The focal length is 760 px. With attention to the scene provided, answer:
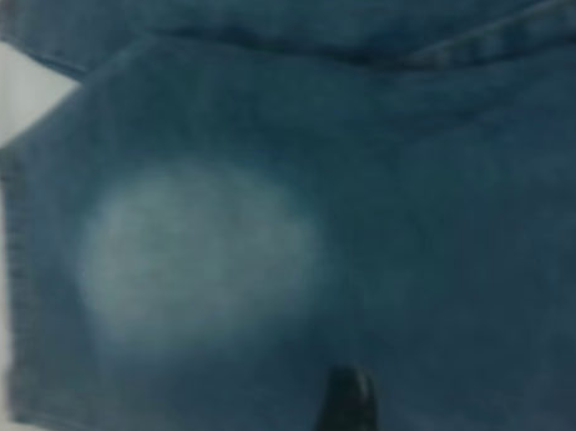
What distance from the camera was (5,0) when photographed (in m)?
0.498

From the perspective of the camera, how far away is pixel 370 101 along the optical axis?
13.65 inches

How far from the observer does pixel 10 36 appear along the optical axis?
49.5 cm

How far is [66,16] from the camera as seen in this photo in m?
0.460

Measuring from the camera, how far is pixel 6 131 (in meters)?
0.504

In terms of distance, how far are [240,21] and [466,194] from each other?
15.0 cm

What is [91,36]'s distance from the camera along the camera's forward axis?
44.7 cm

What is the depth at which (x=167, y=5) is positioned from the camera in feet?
1.348

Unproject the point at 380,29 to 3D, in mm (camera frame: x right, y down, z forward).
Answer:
(42, -85, 347)

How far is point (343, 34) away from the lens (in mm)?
355

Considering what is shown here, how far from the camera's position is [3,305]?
503 millimetres

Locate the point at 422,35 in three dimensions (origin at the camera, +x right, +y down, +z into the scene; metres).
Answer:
(0.059, -0.080, 0.337)

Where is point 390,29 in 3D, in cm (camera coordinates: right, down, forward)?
(4.6, -8.4, 34.4)
